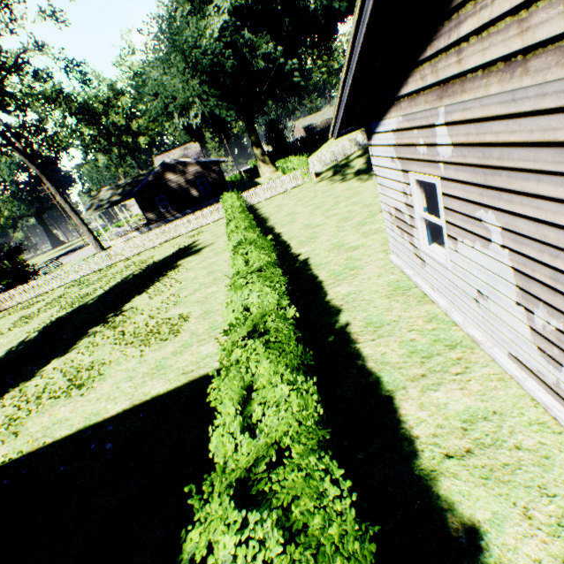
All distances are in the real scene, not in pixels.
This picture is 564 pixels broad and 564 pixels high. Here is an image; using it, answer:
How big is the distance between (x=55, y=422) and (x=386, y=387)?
805 centimetres

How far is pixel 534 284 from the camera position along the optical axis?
3.07 metres

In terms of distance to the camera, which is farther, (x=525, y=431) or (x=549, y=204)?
(x=525, y=431)

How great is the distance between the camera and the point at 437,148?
4.01 meters

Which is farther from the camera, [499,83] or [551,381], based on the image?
[551,381]

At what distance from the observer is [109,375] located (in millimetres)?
8213

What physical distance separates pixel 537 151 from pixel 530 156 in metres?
0.08

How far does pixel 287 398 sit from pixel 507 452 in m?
2.69

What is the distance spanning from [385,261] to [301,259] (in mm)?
3290

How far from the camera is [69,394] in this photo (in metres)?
7.92

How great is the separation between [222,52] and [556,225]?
3450 centimetres

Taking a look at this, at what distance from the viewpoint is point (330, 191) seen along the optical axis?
19.1 m

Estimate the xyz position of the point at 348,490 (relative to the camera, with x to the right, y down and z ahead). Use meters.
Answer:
(0.67, 2.08, 2.82)

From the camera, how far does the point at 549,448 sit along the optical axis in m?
3.18

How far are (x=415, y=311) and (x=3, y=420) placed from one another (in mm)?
11429

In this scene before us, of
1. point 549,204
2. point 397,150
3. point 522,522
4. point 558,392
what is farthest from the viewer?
point 397,150

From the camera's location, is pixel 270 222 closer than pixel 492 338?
No

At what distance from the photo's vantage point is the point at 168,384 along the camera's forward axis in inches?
268

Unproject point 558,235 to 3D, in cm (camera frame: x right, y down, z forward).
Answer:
(252, -42, 258)

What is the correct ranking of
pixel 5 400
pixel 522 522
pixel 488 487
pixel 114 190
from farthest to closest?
pixel 114 190
pixel 5 400
pixel 488 487
pixel 522 522

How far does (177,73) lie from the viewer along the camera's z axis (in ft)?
103

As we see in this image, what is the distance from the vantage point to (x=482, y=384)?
13.3 feet

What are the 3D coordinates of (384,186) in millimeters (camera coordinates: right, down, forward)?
(2427, -2258, 6718)
